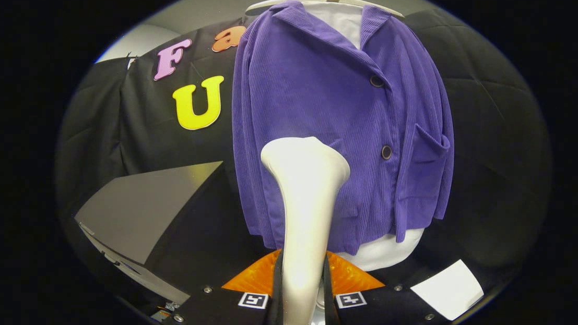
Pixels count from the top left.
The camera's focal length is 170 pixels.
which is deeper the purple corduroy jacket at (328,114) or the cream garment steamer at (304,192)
the purple corduroy jacket
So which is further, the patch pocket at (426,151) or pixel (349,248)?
pixel (349,248)
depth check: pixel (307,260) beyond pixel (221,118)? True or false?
false
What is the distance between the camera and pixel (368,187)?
9.5in
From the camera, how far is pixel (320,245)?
4.3in
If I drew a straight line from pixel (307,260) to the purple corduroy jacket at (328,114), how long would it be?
8.6in
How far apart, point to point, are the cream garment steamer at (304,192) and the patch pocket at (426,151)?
9.2in
